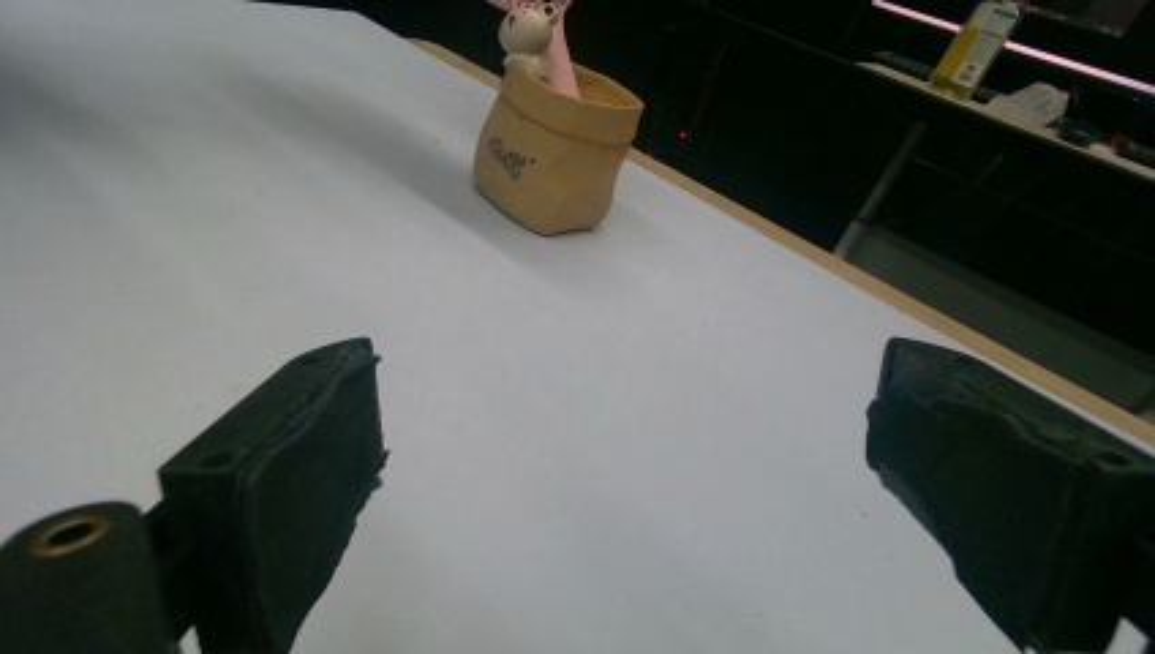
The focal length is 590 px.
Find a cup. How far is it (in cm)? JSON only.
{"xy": [554, 145], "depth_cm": 30.0}
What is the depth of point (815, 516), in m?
0.212
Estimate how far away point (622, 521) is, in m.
0.186
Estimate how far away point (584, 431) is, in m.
0.214
